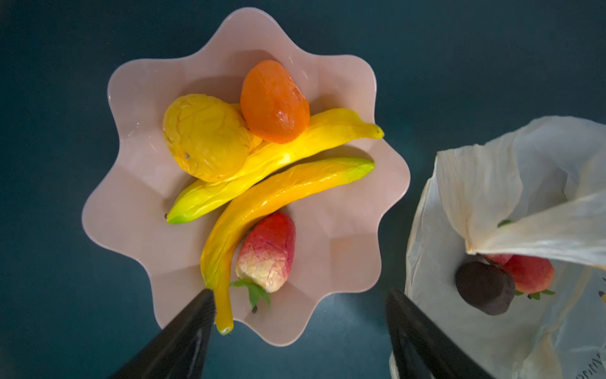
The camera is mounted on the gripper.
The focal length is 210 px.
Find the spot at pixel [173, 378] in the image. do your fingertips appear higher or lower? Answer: higher
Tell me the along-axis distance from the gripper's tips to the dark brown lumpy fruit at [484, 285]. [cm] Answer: about 12.8 centimetres
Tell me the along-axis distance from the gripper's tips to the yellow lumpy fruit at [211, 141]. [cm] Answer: about 8.0 centimetres
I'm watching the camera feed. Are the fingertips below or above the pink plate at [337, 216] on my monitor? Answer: below
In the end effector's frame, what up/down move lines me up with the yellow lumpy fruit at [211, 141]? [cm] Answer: 4.8 centimetres up
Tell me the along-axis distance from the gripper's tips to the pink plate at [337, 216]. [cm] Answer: about 12.9 centimetres
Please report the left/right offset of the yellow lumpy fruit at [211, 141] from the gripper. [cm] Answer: 6.1 centimetres left
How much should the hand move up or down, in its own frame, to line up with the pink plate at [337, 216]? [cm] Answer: 4.4 centimetres down
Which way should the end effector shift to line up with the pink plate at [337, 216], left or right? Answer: right
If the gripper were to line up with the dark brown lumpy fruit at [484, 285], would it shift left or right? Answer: right
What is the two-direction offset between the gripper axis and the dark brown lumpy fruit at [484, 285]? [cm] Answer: 23.9 centimetres right / 14.3 centimetres down
